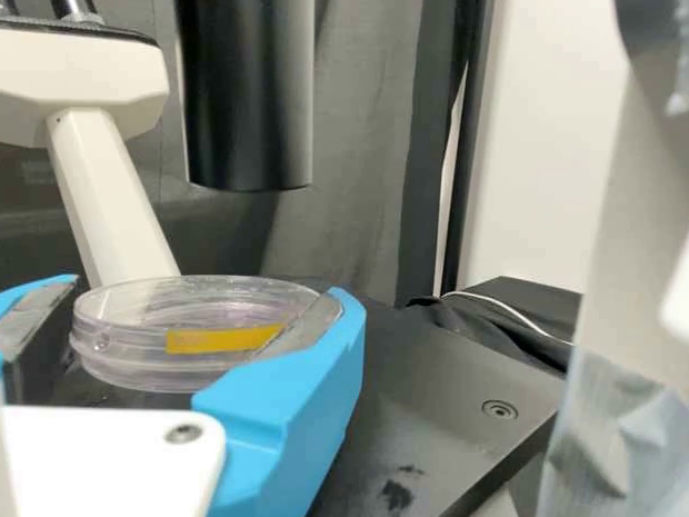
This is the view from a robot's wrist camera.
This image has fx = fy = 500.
More than 0.4 m between the camera and the spot at pixel (x=470, y=12)? Answer: Yep
Compare the depth of the spot at pixel (x=330, y=71) and the spot at pixel (x=397, y=425); which is closer to the camera? Answer: The spot at pixel (x=397, y=425)
Guess how far the spot at pixel (x=627, y=308) is from the lens. Answer: 0.07 m
Can you tell how far the spot at pixel (x=399, y=171) is from the camera? Answer: 0.90 m
In this picture, how far from the camera is the spot at pixel (x=550, y=77)? Answer: 0.72 m
Determine whether the spot at pixel (x=506, y=188) is positioned at a distance of less than 0.33 m from the camera. Answer: Nope
Tell me how far it is between the spot at pixel (x=397, y=425) and the spot at pixel (x=506, y=188). Answer: 0.69 m
